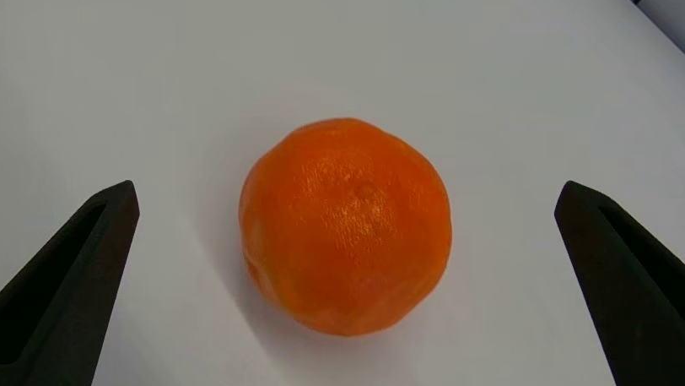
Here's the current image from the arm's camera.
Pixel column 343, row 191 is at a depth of 17.8 centimeters.
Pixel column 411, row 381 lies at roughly 22.2 centimeters from the camera.
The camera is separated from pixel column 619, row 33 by 35.6 centimeters.
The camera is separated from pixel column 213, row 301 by 21.9 centimeters.
